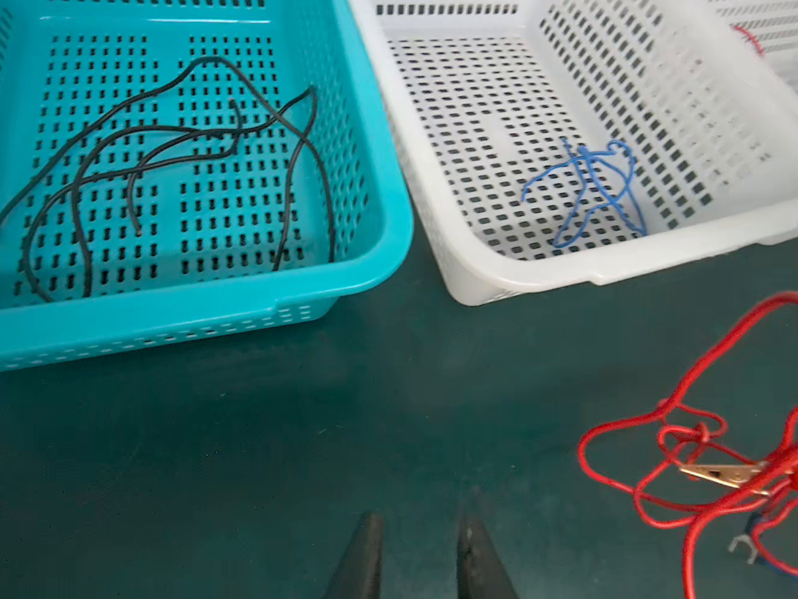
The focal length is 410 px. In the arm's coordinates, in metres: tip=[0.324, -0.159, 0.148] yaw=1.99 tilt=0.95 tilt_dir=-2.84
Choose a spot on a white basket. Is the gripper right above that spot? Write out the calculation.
White basket: pixel (523, 53)
Where the gripper would land: (370, 537)
Error right in the image ≈ 0.136 m
Error up in the image ≈ 0.405 m
Image right, in the arm's axes = (cos(yaw), sin(yaw)) = (cos(1.99), sin(1.99)) = (-0.407, 0.913)
Image up, in the arm's axes = (-sin(yaw), cos(yaw)) = (-0.913, -0.407)
Move = error right * image right + error up * image up = 0.136 * (-0.407, 0.913) + 0.405 * (-0.913, -0.407) = (-0.425, -0.041) m
New position = tip + move = (0.324, -0.159) + (-0.425, -0.041) = (-0.101, -0.200) m
Length of the move = sqrt((-0.425)^2 + (-0.041)^2) = 0.427 m
Lined up (within 0.02 m)? 0.427 >= 0.02, so no
